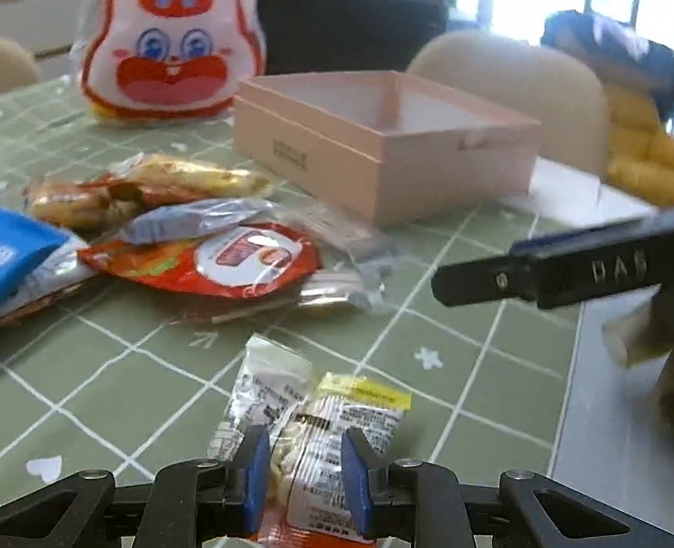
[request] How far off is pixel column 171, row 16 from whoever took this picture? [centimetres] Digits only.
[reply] 46.8
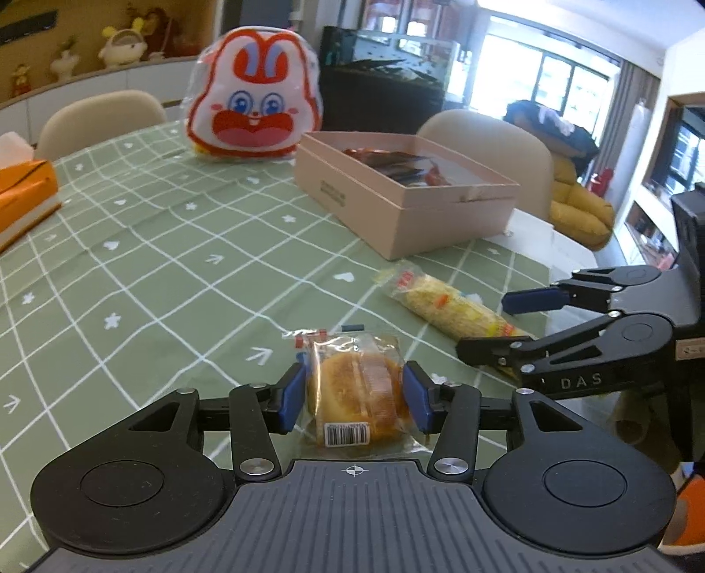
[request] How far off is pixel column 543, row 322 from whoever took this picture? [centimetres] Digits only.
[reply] 25.4
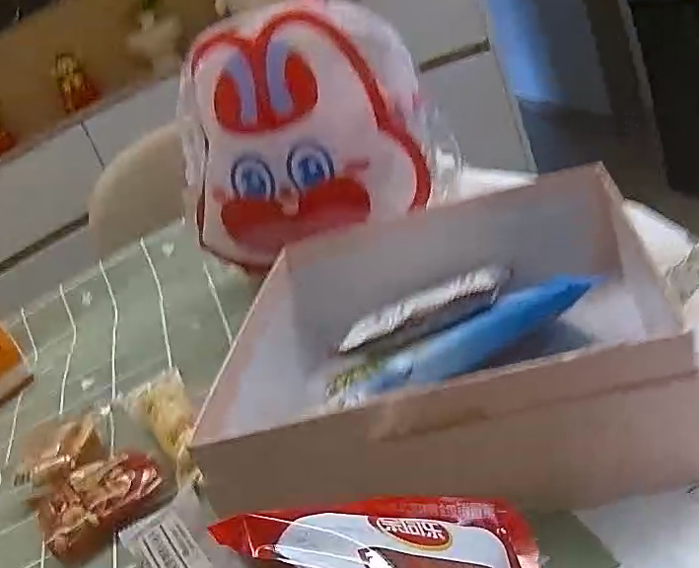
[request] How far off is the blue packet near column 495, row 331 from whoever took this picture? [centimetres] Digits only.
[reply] 33.2
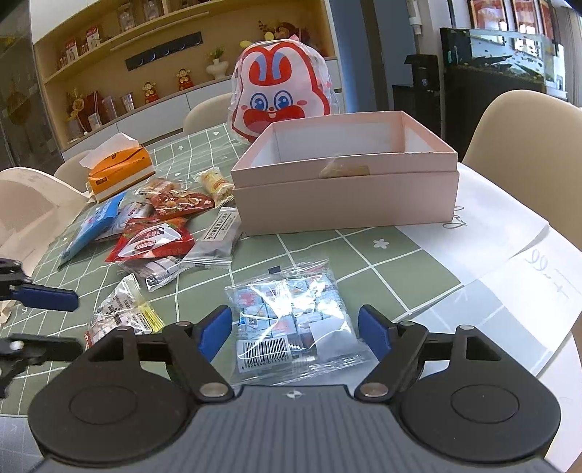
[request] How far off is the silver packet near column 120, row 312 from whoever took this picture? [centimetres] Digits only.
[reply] 17.9
